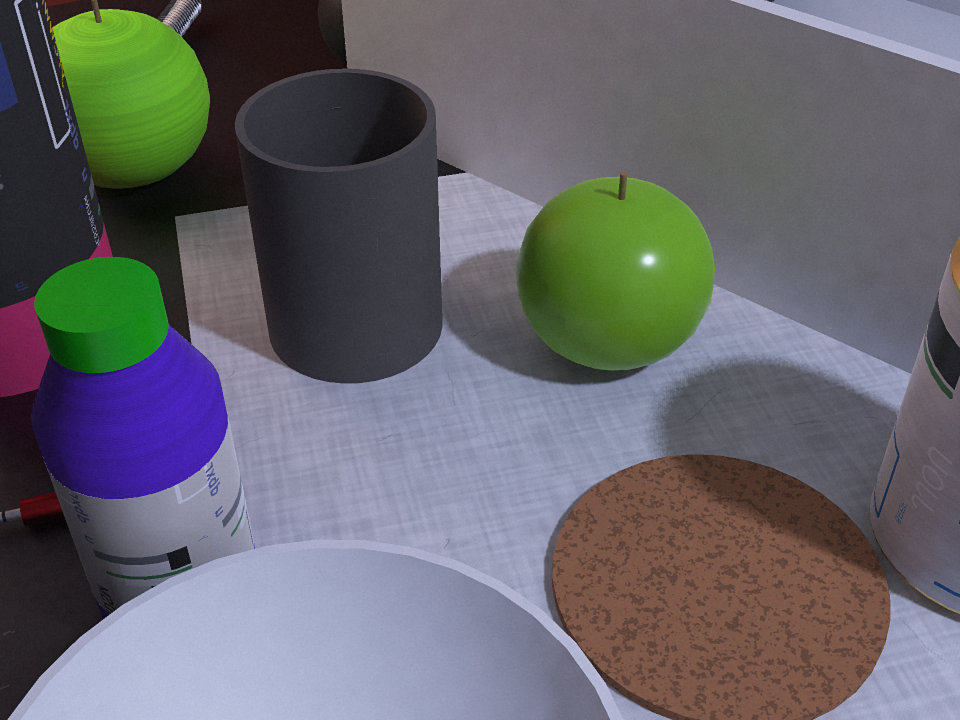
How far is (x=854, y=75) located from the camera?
15.48 inches

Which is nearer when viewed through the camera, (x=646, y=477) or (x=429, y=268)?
(x=646, y=477)

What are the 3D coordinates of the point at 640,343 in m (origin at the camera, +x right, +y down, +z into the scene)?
(0.056, -0.006, 0.410)

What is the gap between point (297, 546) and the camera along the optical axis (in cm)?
32.3

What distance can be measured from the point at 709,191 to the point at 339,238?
153 mm

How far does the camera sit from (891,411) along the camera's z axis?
42.8 centimetres

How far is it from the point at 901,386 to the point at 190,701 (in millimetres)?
277

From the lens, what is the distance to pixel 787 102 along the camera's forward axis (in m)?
0.416

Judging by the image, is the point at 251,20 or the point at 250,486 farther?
the point at 251,20

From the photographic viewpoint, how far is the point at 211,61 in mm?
628

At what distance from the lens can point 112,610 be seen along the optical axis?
342mm

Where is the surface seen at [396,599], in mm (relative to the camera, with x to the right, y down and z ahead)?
(-23, 66, 325)

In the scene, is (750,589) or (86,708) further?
(750,589)

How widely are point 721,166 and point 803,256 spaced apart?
0.046 m

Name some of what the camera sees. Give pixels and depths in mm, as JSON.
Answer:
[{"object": "bottle", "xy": [133, 433], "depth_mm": 295}]

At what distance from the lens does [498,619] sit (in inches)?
12.32

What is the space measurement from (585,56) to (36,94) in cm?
20.6

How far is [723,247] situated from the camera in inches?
18.50
